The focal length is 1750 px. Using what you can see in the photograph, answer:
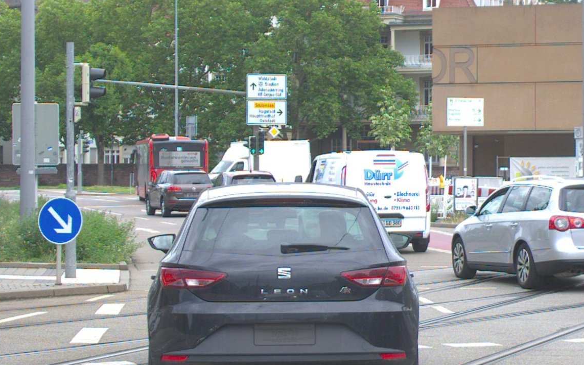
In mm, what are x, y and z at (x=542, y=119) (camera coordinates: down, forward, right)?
(-2325, 64765, 9320)

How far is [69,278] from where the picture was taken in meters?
25.1

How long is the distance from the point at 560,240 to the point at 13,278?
7.92 m

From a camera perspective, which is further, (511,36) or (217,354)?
(511,36)

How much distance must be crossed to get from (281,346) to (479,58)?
56326mm

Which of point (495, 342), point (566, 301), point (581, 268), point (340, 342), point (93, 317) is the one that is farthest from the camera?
point (581, 268)

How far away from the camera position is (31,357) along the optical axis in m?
14.5

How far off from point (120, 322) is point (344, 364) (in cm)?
787

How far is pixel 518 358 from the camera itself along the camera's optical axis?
1426 cm

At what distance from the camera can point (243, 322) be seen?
1019cm

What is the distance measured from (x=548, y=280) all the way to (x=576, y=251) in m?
0.83

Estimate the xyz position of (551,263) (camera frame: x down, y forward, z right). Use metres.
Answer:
(1.04, 22.52, 3.36)

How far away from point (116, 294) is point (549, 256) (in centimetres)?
558

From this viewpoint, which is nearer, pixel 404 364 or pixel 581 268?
pixel 404 364

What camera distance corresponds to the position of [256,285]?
10.3 m

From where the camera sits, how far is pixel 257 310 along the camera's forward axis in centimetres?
1019

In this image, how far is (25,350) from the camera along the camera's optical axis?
14991 millimetres

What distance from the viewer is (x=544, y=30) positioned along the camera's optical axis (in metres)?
64.7

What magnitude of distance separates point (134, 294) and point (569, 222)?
5.60 m

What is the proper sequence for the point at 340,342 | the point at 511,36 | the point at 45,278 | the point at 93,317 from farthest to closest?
the point at 511,36
the point at 45,278
the point at 93,317
the point at 340,342

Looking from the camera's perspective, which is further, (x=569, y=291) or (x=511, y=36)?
(x=511, y=36)

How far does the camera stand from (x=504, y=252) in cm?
2433

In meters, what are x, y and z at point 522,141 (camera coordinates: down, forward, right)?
(-1.61, 68.73, 9.07)
